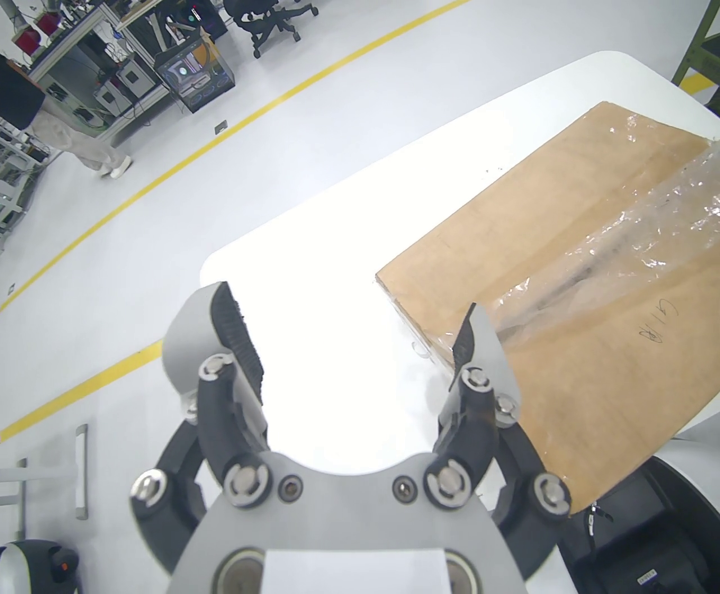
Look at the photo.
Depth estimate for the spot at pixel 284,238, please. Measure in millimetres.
Close to 559 mm.

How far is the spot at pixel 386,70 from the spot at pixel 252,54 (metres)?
I'd say 1.561 m.

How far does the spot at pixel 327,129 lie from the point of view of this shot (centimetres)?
162.2 cm.

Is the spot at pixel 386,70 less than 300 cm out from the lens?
yes

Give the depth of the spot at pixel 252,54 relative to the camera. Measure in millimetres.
I'd say 2350 mm.

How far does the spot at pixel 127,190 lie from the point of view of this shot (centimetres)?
The spot at pixel 127,190 sits about 217.7 cm away.

